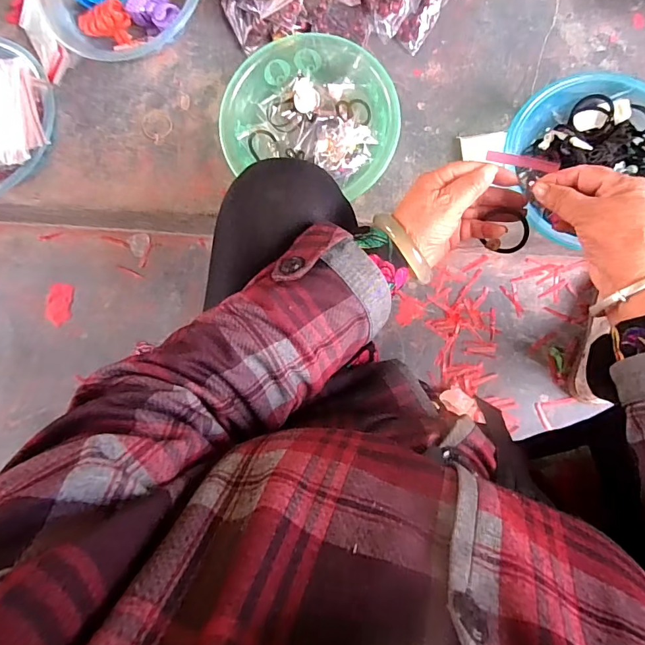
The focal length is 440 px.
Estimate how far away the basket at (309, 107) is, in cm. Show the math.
Opposite edges: (217, 119), (402, 119)
True size ≈ 25.9 cm
Apparent size = 402 − 217 = 185 px
Distance from the camera = focal length × true size ÷ apparent size = 440 × 25.9 ÷ 185 = 61.6 cm
